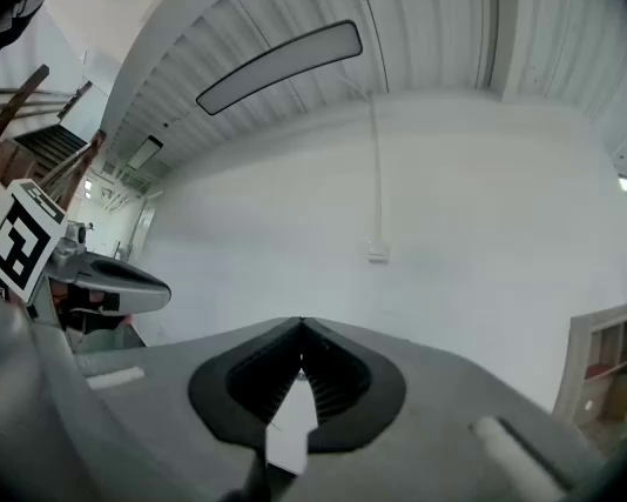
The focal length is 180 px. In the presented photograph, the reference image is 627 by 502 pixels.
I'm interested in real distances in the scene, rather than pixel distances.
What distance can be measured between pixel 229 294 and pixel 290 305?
469 mm

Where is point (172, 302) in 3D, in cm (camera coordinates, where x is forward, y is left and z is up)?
(136.4, 129.8, -51.3)

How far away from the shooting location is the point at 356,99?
1.110 metres

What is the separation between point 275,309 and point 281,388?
0.907 metres

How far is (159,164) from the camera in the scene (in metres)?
2.273

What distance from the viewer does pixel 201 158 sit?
74.98 inches

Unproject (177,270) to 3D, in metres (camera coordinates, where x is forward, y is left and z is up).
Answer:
(1.429, 1.271, -0.217)

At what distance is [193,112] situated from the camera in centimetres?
128.8

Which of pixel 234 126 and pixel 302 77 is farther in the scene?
pixel 234 126

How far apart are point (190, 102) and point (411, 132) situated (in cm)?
199.1

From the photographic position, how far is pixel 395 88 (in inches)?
38.27

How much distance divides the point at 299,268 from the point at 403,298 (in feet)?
1.714

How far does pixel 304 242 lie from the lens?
0.975m

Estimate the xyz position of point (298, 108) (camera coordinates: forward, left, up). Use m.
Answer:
(1.292, 0.122, 1.266)

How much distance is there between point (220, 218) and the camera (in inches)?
53.01

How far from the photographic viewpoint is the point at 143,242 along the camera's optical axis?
6.726ft

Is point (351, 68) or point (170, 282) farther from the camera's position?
point (170, 282)

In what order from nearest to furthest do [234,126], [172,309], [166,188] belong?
[172,309] < [234,126] < [166,188]

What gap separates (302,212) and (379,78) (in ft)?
3.882

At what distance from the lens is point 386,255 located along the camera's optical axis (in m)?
0.751

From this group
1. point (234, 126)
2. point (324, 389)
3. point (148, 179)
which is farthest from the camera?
point (148, 179)

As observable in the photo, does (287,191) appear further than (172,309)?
No

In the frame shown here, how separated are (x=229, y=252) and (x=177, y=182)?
183.8 centimetres
